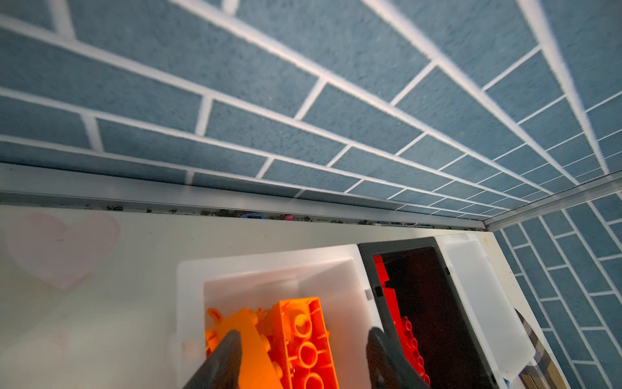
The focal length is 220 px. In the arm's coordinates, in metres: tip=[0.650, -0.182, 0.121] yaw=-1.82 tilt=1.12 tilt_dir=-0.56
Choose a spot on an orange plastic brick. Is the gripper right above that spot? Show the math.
Orange plastic brick: pixel (292, 326)
Spot straight below the gripper: (264, 337)
Gap right in the picture ≈ 0.021 m
Gap up in the picture ≈ 0.006 m
Picture right, in the arm's axes = (cos(yaw), sin(yaw)) = (cos(-1.82), sin(-1.82)) = (-0.247, -0.969)
Picture up, in the arm's axes = (-sin(yaw), cos(yaw)) = (0.969, -0.247)
Move = gap right × picture right + gap up × picture up = 0.021 × (-0.247, -0.969) + 0.006 × (0.969, -0.247) = (0.001, -0.022) m
Goal = tip + move = (0.650, -0.182) + (0.001, -0.022) = (0.651, -0.204) m
Distance to move = √(0.001² + (-0.022)²) = 0.022 m
Lined up (within 0.02 m)? 0.022 ≥ 0.02, so no
